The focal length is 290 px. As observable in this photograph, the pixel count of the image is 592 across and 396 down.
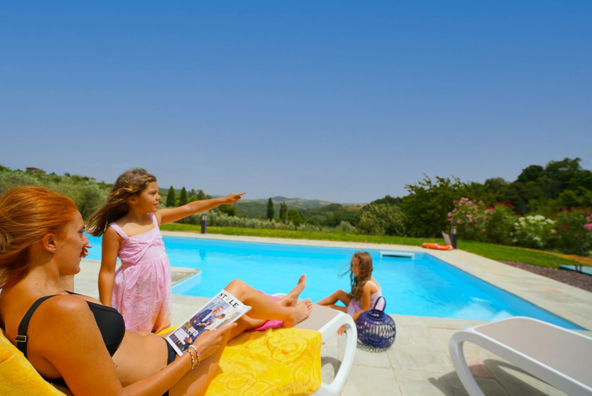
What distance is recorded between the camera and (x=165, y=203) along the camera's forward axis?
57.9ft

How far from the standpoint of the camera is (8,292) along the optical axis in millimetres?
946

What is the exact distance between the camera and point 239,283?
1.88 metres

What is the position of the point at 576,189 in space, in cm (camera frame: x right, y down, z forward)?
(2363, -73, 2406)

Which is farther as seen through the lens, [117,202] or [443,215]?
[443,215]

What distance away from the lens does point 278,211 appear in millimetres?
19359

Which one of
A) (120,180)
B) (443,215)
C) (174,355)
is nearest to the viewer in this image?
(174,355)

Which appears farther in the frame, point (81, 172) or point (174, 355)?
point (81, 172)

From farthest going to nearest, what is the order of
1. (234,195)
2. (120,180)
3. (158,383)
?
(234,195)
(120,180)
(158,383)

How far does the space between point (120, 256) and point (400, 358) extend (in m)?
2.71

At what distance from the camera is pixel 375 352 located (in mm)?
2971

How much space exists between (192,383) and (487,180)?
131 ft

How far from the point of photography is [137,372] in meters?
1.27

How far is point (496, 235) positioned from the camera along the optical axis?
1133cm

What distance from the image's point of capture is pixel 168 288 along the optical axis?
2.17m

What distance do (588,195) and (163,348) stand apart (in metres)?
14.7

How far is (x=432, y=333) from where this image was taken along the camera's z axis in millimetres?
3432

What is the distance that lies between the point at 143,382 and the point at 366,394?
184cm

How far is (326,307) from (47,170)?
71.5 feet

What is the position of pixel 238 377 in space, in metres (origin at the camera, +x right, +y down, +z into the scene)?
(-0.33, 1.04, 1.66)

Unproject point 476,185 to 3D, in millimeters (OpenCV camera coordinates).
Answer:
(8661, -580, 13695)

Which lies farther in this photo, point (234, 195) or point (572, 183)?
point (572, 183)

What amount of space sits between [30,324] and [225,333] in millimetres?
923
